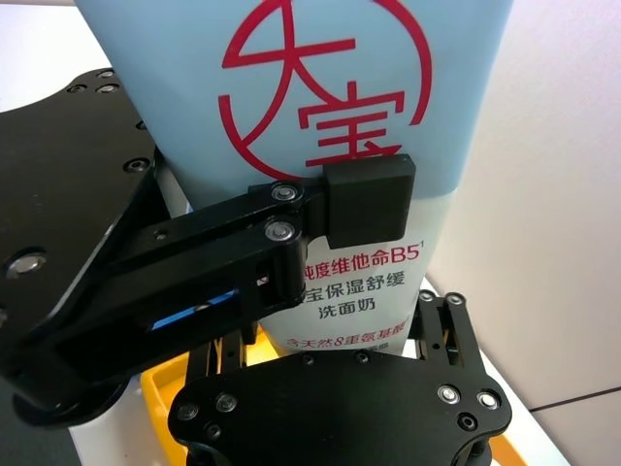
please estimate depth for the surface at (260, 89)
Options: 2.8 inches | 0.8 inches | 1.5 inches
Answer:
2.8 inches
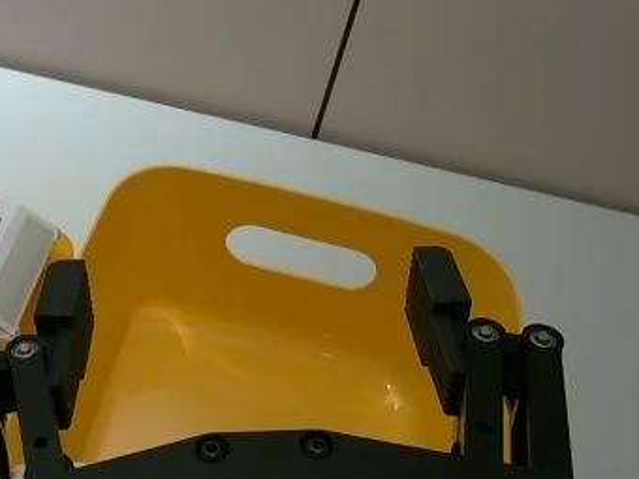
please estimate depth for the surface at (232, 8)
Options: 19.0 inches | 12.6 inches
Answer:
19.0 inches
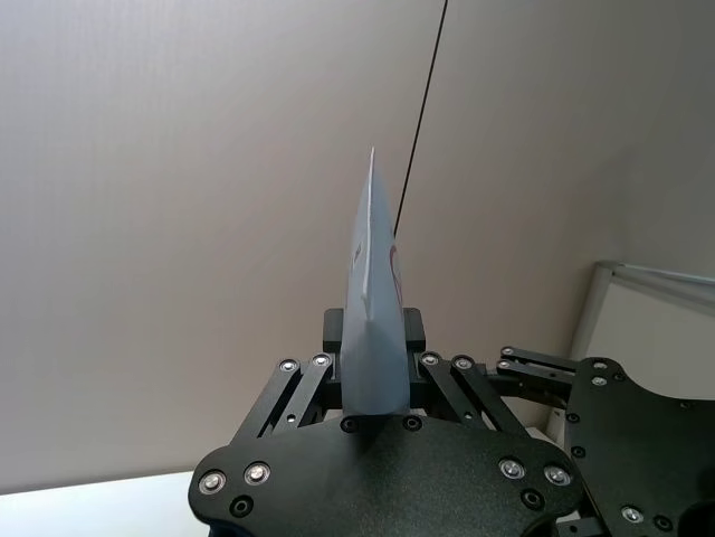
please estimate depth for the surface at (127, 327)
Options: 12.4 inches | 19.2 inches
Answer:
19.2 inches
